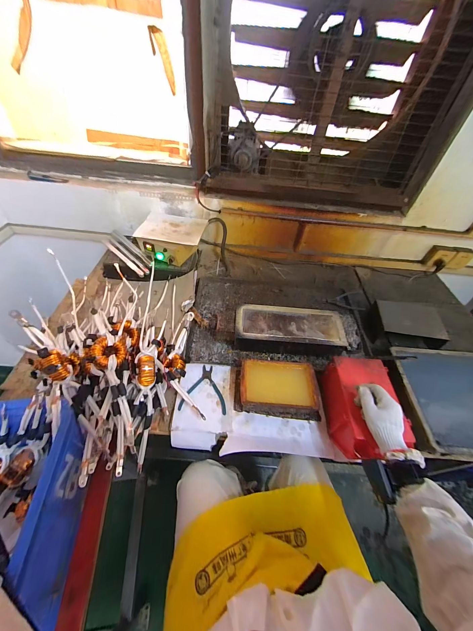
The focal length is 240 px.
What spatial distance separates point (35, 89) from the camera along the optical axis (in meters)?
0.848

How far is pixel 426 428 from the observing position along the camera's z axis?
0.606 m

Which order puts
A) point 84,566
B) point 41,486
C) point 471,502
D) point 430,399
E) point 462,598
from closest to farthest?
1. point 462,598
2. point 41,486
3. point 84,566
4. point 430,399
5. point 471,502

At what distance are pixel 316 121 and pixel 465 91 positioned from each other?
0.425m

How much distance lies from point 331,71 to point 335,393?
94.4cm

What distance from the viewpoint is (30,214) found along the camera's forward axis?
1.136 m

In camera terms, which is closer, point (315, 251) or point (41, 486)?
point (41, 486)

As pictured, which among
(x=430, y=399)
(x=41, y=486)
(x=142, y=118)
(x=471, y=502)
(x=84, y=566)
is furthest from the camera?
(x=471, y=502)

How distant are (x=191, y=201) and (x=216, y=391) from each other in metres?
0.789

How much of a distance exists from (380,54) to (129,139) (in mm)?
1057

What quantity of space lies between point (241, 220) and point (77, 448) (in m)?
0.964

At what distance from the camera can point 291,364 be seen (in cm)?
69.2

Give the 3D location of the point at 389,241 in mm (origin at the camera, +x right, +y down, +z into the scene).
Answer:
(706, -341, 1097)

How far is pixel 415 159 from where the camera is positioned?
2.850ft

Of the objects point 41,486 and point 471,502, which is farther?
point 471,502

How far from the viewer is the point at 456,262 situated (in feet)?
3.795

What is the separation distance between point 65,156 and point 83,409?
41.62 inches

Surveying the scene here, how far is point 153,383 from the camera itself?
630 millimetres

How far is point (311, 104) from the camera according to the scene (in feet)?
2.539

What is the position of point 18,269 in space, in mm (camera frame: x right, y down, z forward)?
(-1051, -220, 1146)

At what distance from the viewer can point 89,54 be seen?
75.9 cm

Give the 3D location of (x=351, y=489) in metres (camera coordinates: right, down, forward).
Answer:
(0.594, 0.896, 1.220)

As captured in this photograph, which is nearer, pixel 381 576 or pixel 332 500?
pixel 332 500
